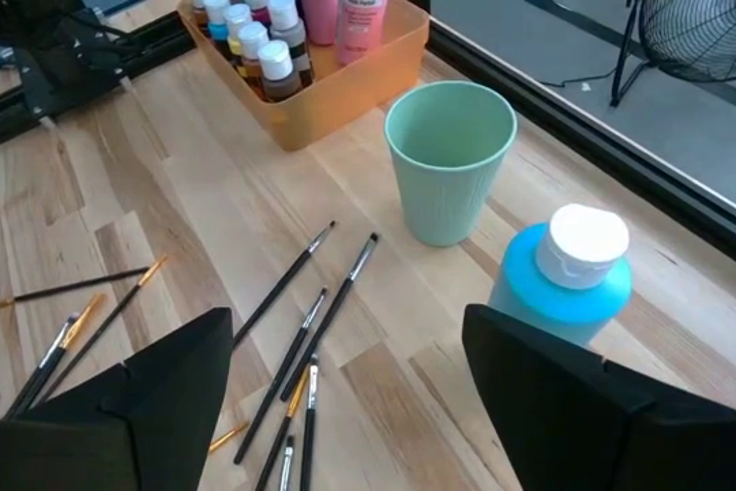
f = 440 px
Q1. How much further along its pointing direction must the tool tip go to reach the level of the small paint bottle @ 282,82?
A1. Approximately 31 cm.

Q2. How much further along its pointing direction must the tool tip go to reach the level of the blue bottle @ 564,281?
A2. Approximately 6 cm.

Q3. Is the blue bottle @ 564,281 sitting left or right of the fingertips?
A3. Right.

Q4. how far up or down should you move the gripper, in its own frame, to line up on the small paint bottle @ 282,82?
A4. 5 cm up.

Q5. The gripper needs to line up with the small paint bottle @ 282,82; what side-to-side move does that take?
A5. 4 cm left.

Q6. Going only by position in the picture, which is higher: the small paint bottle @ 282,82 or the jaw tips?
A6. The small paint bottle @ 282,82.

